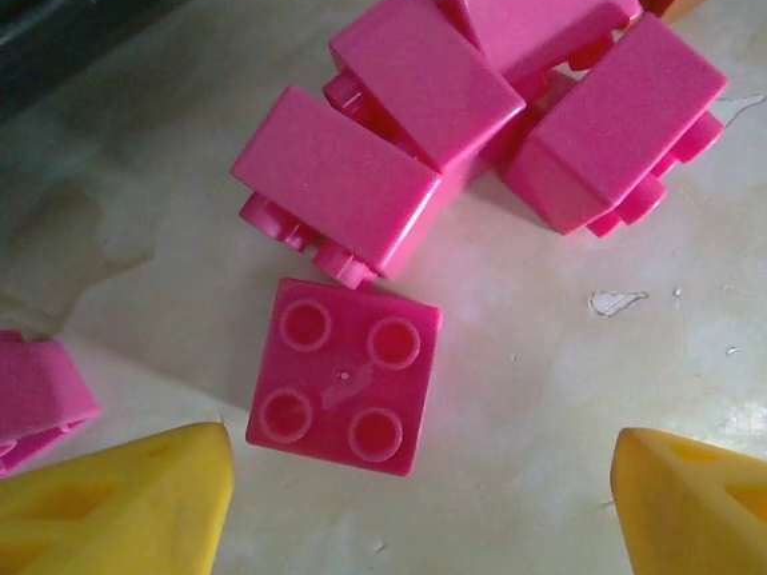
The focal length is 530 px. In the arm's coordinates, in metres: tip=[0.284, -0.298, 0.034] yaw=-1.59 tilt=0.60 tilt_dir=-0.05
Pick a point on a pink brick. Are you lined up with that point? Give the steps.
Pink brick: pixel (334, 187)
Spot straight below the gripper: (422, 453)
Offset right in the image ≈ -0.016 m
Offset up in the image ≈ 0.046 m
Image right, in the arm's axes = (cos(yaw), sin(yaw)) = (cos(-1.59), sin(-1.59)) = (-0.019, -1.000)
Image up, in the arm's axes = (-sin(yaw), cos(yaw)) = (1.000, -0.019)
Move = offset right × image right + offset up × image up = -0.016 × (-0.019, -1.000) + 0.046 × (1.000, -0.019) = (0.046, 0.015) m
New position = tip + move = (0.284, -0.298) + (0.046, 0.015) = (0.330, -0.283) m
Distance to move = √(0.046² + 0.015²) = 0.048 m
Lined up (within 0.02 m)? 0.048 ≥ 0.02, so no
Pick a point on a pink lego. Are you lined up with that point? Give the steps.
Pink lego: pixel (348, 354)
Spot straight below the gripper: (422, 453)
Offset right in the image ≈ -0.013 m
Offset up in the image ≈ 0.018 m
Image right, in the arm's axes = (cos(yaw), sin(yaw)) = (cos(-1.59), sin(-1.59)) = (-0.019, -1.000)
Image up, in the arm's axes = (-sin(yaw), cos(yaw)) = (1.000, -0.019)
Move = offset right × image right + offset up × image up = -0.013 × (-0.019, -1.000) + 0.018 × (1.000, -0.019) = (0.018, 0.013) m
New position = tip + move = (0.284, -0.298) + (0.018, 0.013) = (0.302, -0.285) m
Distance to move = √(0.018² + 0.013²) = 0.022 m
Lined up (within 0.02 m)? 0.022 ≥ 0.02, so no
